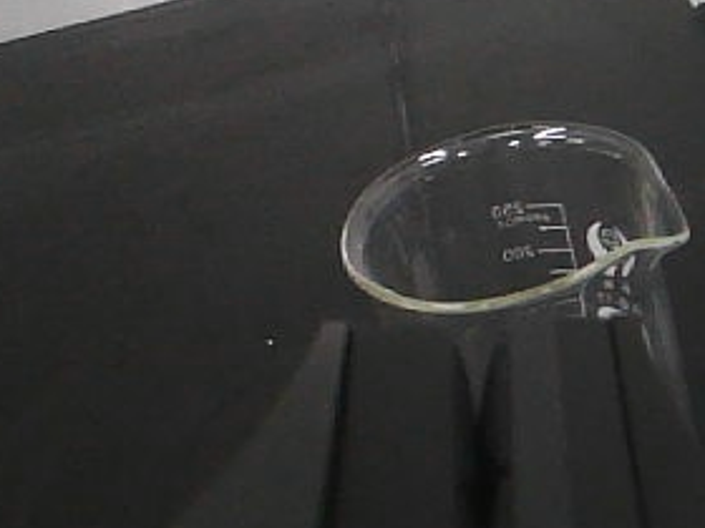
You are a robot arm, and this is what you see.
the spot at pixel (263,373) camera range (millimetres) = 442
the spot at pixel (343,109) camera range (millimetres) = 598
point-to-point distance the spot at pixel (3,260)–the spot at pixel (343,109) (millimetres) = 165
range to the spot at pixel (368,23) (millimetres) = 682
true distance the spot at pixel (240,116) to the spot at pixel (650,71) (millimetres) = 205
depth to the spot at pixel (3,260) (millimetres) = 564
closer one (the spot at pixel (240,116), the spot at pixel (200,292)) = spot at pixel (200,292)
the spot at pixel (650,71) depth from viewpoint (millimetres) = 543
